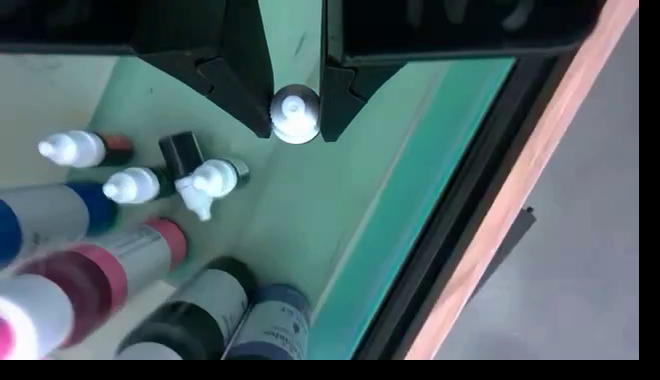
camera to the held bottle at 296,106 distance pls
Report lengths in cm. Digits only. 9
